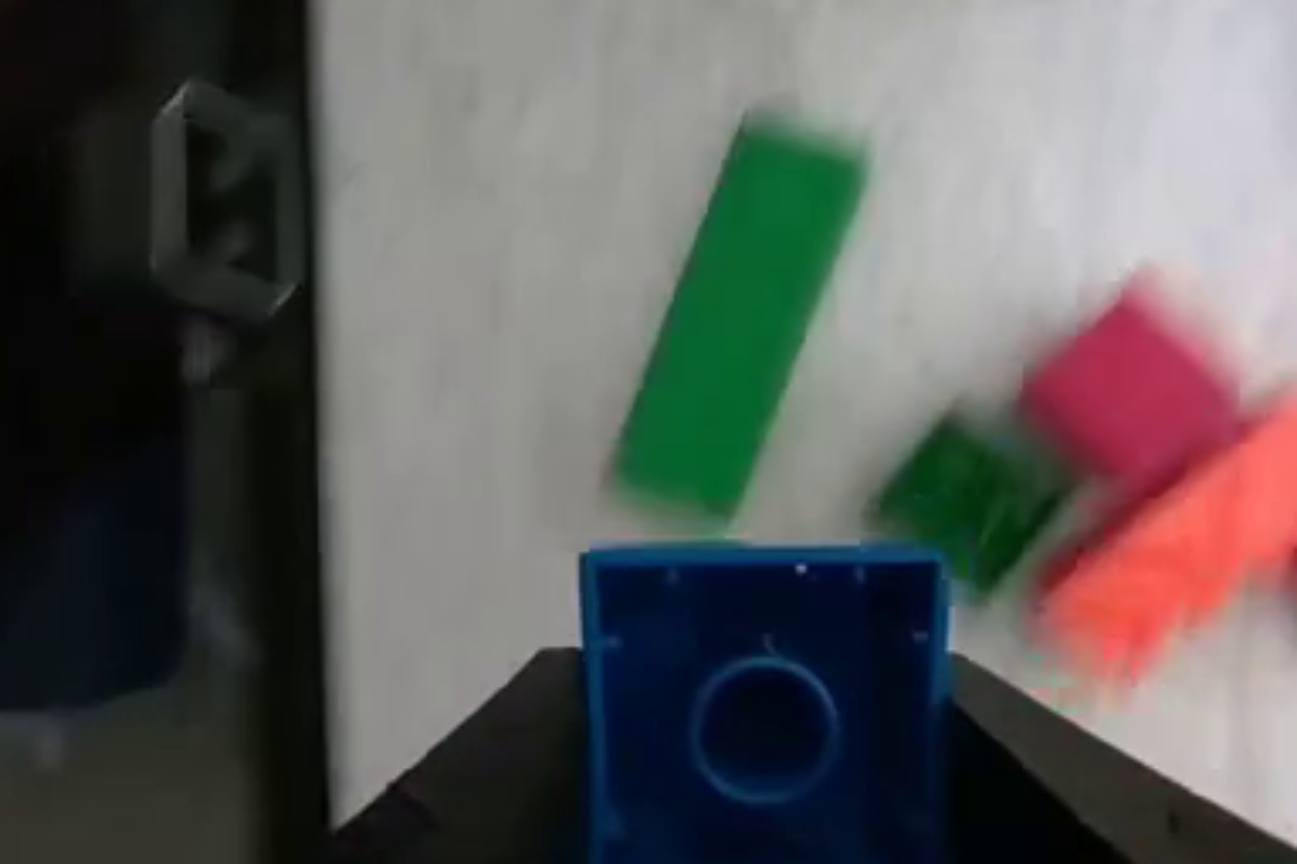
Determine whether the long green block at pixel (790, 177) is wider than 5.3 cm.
no

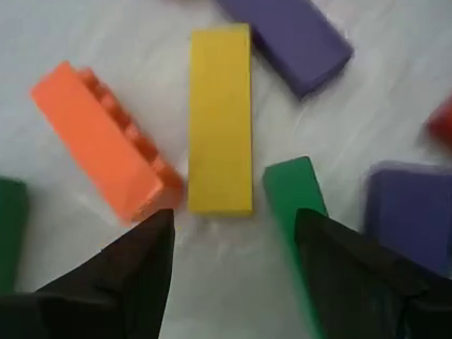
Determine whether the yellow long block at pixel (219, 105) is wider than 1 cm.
yes

